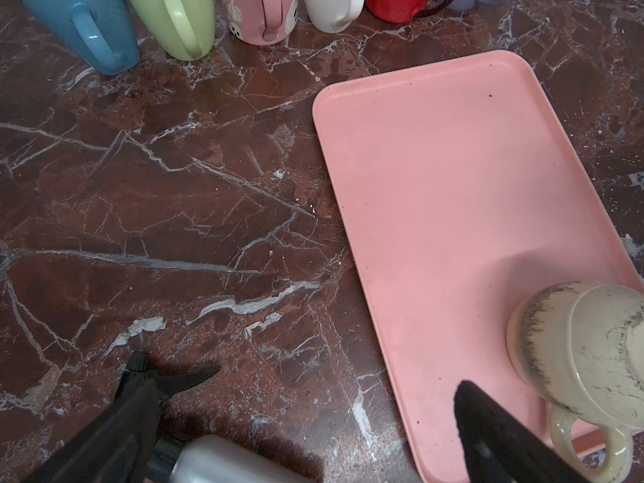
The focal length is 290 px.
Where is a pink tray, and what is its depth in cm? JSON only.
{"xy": [475, 217], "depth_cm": 30.8}
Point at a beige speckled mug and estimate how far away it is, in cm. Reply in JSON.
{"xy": [603, 350], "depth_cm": 19.9}
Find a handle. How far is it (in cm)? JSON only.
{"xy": [609, 474], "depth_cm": 20.4}
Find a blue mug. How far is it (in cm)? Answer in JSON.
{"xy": [76, 1], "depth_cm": 24.0}
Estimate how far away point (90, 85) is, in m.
0.322
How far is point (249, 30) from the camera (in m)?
0.326
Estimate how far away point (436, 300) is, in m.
0.285
